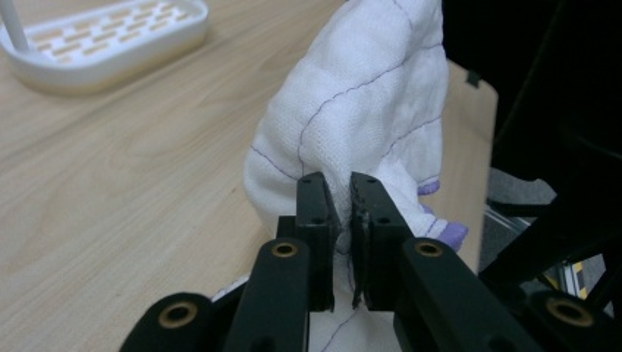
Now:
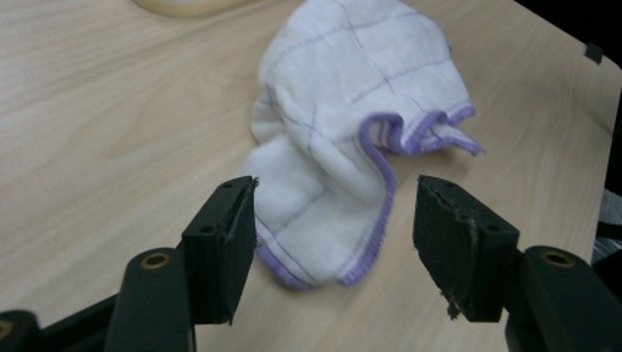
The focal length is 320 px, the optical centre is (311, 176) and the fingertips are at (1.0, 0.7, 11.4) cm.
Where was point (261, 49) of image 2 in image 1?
[172, 119]
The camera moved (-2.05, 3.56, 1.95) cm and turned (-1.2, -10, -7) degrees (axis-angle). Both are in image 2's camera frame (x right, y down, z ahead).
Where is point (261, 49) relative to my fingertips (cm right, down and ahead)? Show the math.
Same point in image 1: (172, 119)
Lens distortion: small
With the camera's turn undone = (172, 119) rotated by (1.2, 10, 7) degrees = (242, 103)
Parallax in y = 103 − 49 = 54 px
Pixels from centre = 103 − 176 = -73 px
Depth = (focal length × move down − pixels from centre × move ahead) ÷ parallax = (320 × 3.56 − (-73) × 1.95) ÷ 54 = (1139.2 − (-142.35)) ÷ 54 = 1281.55 ÷ 54 = 23.7 cm
Right of the camera = (x − centre x) × depth ÷ focal length = (261 − 311) × 23.7 ÷ 320 = -3.7 cm
Down from the camera = (y − centre y) × depth ÷ focal length = (49 − 176) × 23.7 ÷ 320 = -9.4 cm
From the fingertips = (right, down, depth) − fingertips = (-3.7, -9.4, 23.7) − (1.0, 0.7, 11.4) = (-4.7, -10.1, 12.3) cm
Is that point where the fingertips would close? no
